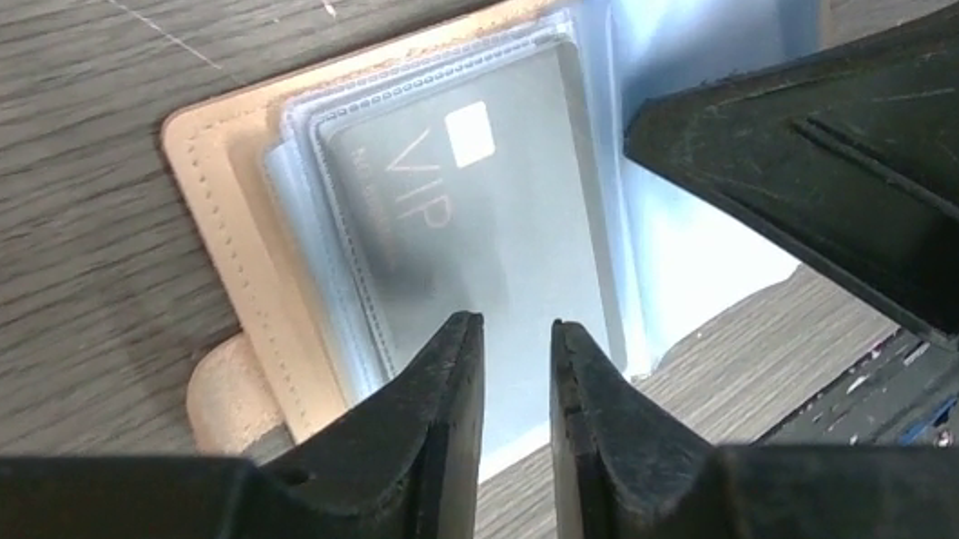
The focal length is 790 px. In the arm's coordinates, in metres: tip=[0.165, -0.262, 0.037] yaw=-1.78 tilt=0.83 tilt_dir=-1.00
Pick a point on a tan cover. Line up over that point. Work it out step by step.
Tan cover: at (223, 131)
Going straight down, the gripper lands at: (458, 300)
Gap right in the picture ≈ -0.042 m
Gap up in the picture ≈ 0.040 m
Picture right, in the arm's axes = (cos(yaw), sin(yaw)) = (cos(-1.78), sin(-1.78)) = (-0.208, -0.978)
Picture up, in the arm's axes = (-sin(yaw), cos(yaw)) = (0.978, -0.208)
Move = gap right × picture right + gap up × picture up = -0.042 × (-0.208, -0.978) + 0.040 × (0.978, -0.208) = (0.048, 0.033) m
Target = tip + move = (0.165, -0.262) + (0.048, 0.033) = (0.213, -0.229) m
Length of the move = √(0.048² + 0.033²) = 0.058 m
Lined up before moving (within 0.02 m)? 0.058 ≥ 0.02, so no
